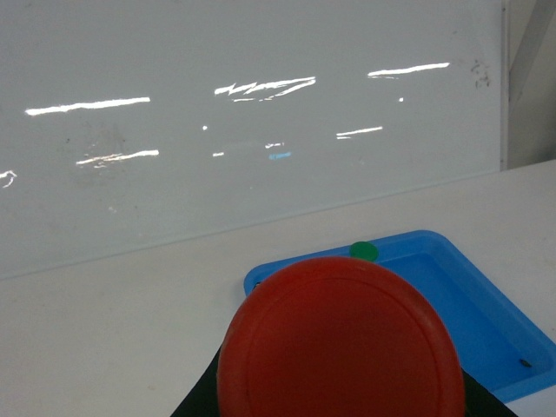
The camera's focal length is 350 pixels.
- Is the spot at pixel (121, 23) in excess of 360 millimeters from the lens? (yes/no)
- yes
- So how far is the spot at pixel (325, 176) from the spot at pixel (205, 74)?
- 275 millimeters
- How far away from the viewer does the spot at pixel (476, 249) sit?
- 568 millimeters
